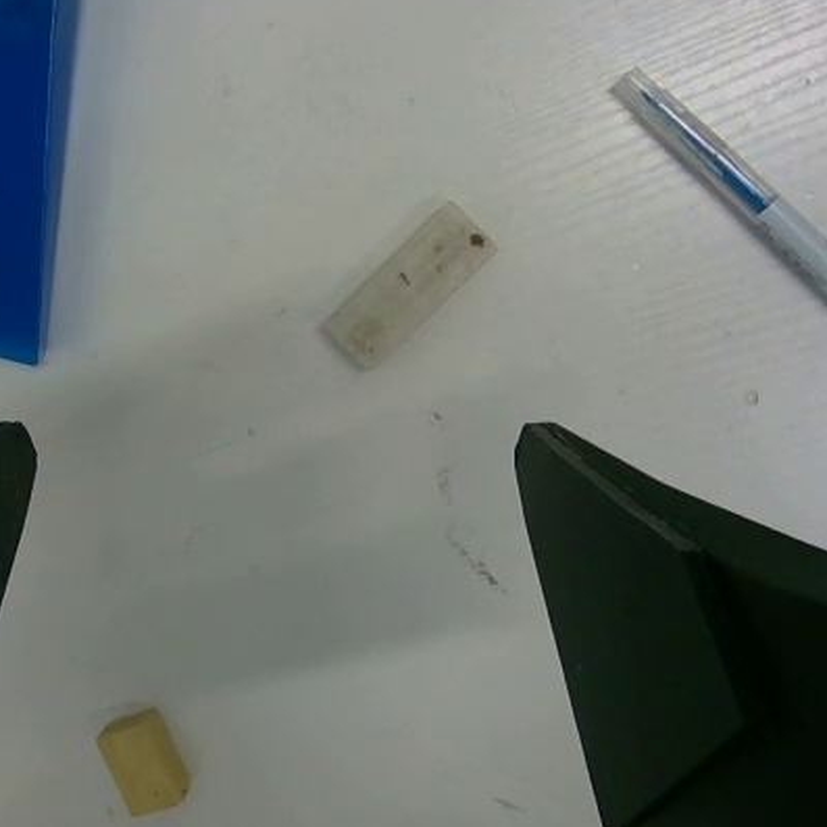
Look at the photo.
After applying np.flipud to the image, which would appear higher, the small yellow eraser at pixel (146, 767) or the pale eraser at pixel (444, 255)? the small yellow eraser
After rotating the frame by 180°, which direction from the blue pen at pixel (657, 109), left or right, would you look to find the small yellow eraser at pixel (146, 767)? right
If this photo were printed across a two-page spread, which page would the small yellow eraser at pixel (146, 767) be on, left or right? left
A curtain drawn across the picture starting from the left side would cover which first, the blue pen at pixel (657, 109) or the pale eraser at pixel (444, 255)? the pale eraser
